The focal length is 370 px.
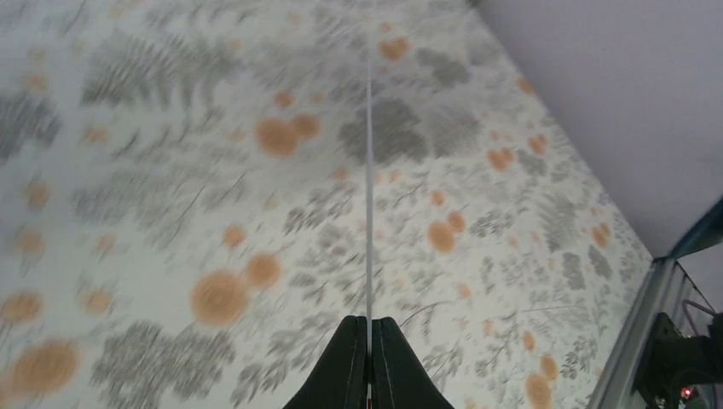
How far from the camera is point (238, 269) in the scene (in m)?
0.300

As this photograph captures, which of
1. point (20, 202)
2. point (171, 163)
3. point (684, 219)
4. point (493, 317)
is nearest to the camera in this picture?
point (20, 202)

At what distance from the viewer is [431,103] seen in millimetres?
558

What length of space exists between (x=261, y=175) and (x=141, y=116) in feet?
0.366

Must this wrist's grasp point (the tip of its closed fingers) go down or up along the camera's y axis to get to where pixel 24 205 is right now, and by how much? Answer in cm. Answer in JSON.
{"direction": "up", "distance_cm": 3.3}

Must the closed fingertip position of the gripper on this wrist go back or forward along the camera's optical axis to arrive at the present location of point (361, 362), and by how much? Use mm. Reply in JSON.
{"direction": "back", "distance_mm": 18}

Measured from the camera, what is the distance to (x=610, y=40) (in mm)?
728

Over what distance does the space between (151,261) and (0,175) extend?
0.110 meters

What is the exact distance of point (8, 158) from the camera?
9.96 inches

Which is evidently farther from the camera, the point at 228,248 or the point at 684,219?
the point at 684,219

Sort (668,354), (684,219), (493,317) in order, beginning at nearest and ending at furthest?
(493,317)
(668,354)
(684,219)

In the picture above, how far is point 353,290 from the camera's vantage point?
0.347 m

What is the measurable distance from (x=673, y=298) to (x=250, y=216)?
79.2 cm

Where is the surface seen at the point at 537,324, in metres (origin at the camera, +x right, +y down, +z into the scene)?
(0.220, 0.152, 0.461)

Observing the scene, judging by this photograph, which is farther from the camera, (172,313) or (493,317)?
(493,317)

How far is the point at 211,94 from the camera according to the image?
36.2cm

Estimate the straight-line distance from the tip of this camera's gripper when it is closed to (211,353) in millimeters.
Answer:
215

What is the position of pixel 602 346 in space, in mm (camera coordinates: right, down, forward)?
(335, 200, 511)

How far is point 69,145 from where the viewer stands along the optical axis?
0.904 ft

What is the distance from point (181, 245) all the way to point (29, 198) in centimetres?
10.0

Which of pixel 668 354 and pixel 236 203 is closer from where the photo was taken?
pixel 236 203

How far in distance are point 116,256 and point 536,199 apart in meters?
0.566

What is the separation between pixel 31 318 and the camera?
0.223 meters

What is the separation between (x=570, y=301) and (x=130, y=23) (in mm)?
627

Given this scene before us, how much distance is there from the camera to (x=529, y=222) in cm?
55.4

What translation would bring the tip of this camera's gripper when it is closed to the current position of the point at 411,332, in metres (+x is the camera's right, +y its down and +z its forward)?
(0.045, 0.092, 0.264)

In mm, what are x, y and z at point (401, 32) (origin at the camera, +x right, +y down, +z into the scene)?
(63, -282, 607)
